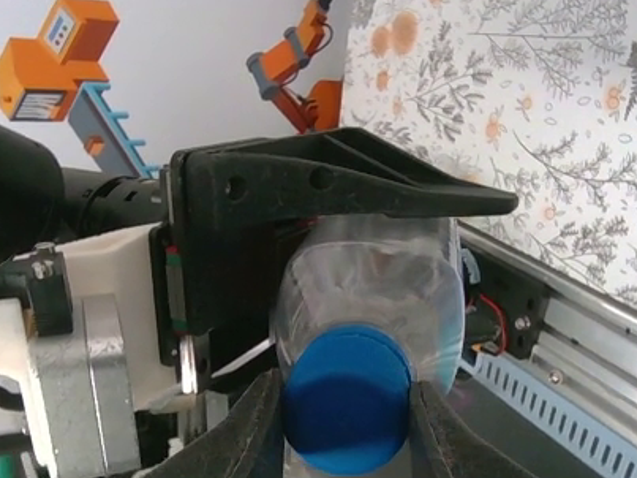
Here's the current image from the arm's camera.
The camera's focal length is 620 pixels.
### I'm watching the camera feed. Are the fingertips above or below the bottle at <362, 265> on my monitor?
The fingertips appear below the bottle at <362, 265> in the image.

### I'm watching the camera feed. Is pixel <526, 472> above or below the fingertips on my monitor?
Pixel <526, 472> appears below the fingertips in the image.

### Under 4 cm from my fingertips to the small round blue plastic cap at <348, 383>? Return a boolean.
True

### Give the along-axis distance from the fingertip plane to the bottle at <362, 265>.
The bottle at <362, 265> lies ahead of the gripper tips, along the gripper axis, by 5.0 cm.

